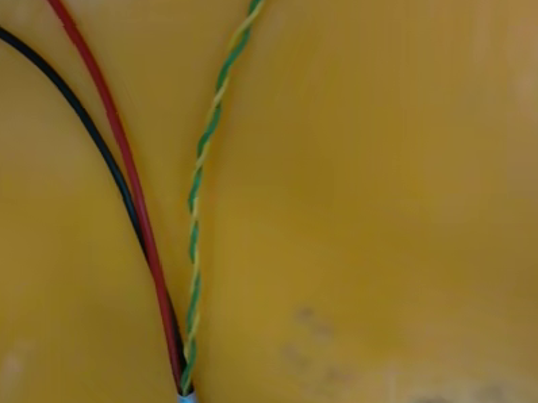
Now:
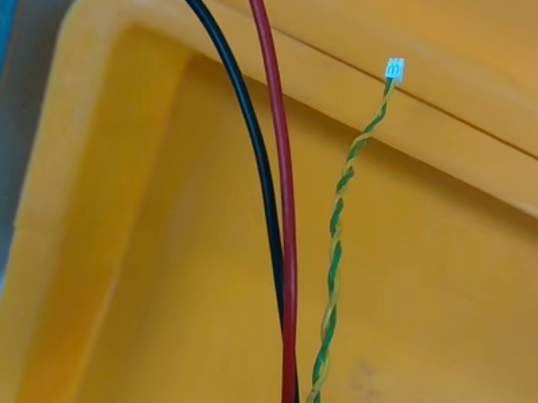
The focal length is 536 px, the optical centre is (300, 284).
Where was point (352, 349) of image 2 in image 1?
[279, 284]
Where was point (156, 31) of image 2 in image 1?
out of view
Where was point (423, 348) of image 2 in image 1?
[438, 266]
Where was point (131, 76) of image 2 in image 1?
out of view
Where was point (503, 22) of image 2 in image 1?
out of view
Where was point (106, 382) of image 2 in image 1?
out of view
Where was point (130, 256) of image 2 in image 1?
out of view
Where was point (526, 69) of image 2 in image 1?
out of view
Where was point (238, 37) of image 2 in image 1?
out of view
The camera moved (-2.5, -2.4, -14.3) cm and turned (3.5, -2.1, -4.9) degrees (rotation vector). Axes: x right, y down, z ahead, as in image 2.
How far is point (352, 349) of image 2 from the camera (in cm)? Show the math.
In image 1: (279, 284)
Lens distortion: small
Corrected for the turn = (279, 284) rotated by (-3.5, 2.1, 4.9) degrees = (297, 316)
Parallax in x = 297 − 352 = -55 px
Pixels from centre = 297 − 300 = -3 px
Depth = (focal length × move right − pixels from centre × move ahead) ÷ parallax = (536 × (-2.5) − (-3) × (-14.3)) ÷ (-55) = (-1340 − 42.9) ÷ (-55) = -1382.9 ÷ (-55) = 25.1 cm
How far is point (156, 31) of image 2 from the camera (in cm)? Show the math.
In image 1: out of view, so can't triangulate
Depth by eye ≈ 15.6 cm
